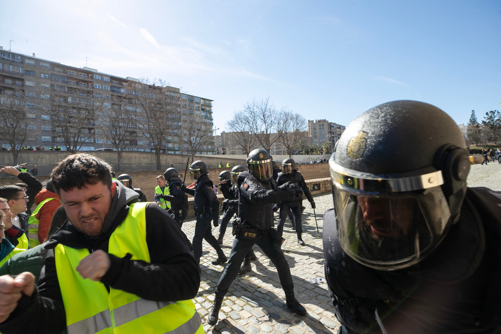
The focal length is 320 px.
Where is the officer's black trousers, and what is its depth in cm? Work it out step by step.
Pixel: (243, 252)
Opposite edges: (225, 268), (283, 255)
Apparent span = √((283 - 225)² + (268 - 255)²) = 59 px
Physical span ≈ 58.9 cm
Depth = focal length × physical span / apparent span = 320 × 58.9 / 59 = 319.5 cm
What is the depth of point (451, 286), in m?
1.22
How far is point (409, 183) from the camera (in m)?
1.24
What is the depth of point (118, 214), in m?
1.76
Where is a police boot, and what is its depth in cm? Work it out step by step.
Pixel: (215, 310)
Opposite edges: (210, 324), (221, 296)
Apparent span = √((221 - 210)² + (324 - 296)²) = 30 px
Physical span ≈ 29.3 cm
Depth = focal length × physical span / apparent span = 320 × 29.3 / 30 = 312.5 cm
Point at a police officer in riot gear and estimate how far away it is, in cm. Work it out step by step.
Pixel: (258, 228)
Opposite edges: (215, 324), (264, 149)
Apparent span = √((264 - 215)² + (324 - 149)²) = 182 px
Physical span ≈ 183.3 cm
Depth = focal length × physical span / apparent span = 320 × 183.3 / 182 = 322.3 cm
